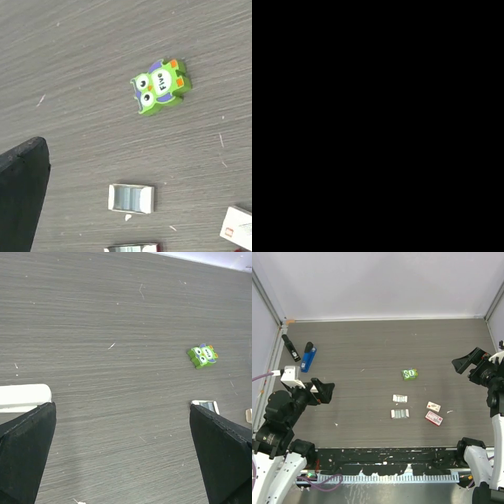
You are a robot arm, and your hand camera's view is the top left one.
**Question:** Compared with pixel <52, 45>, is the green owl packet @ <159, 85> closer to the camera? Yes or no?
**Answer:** Yes

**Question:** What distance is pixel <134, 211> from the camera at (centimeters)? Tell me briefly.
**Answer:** Pixel <134, 211> has a depth from the camera of 45.2 cm.

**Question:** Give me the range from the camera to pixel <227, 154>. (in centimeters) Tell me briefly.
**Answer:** From the viewpoint of this photo, pixel <227, 154> is 39.4 cm away.

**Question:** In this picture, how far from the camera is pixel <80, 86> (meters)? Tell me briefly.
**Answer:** The depth of pixel <80, 86> is 0.548 m.

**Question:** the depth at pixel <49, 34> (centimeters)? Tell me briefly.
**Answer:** From the viewpoint of this photo, pixel <49, 34> is 61.0 cm away.

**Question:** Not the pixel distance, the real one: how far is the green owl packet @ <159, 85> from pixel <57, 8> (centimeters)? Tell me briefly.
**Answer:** A string stretched from the green owl packet @ <159, 85> to pixel <57, 8> would measure 26.4 cm.

